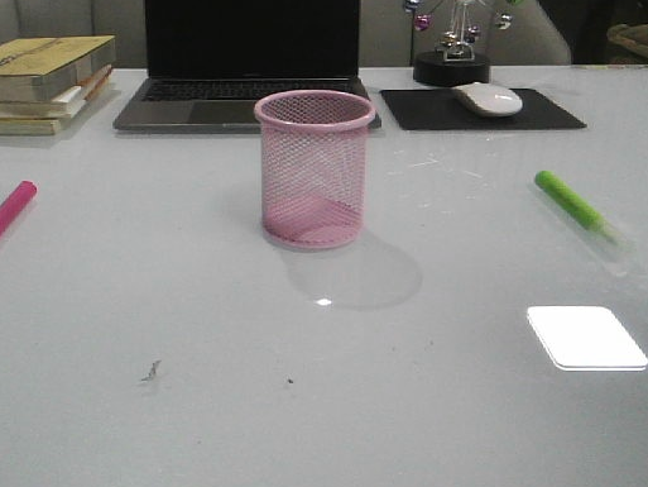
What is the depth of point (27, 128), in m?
0.693
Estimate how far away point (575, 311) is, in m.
0.394
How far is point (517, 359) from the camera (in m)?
0.352
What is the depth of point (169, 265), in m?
0.451
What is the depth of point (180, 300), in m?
0.411
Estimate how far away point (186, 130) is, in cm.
69.7
